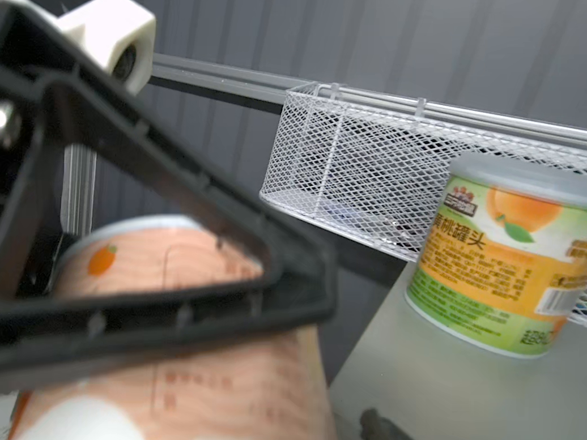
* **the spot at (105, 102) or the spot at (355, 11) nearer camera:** The spot at (105, 102).
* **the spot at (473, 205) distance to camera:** 23.7cm.
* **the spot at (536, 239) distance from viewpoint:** 22.5cm.
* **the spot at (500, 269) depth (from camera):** 23.2cm.
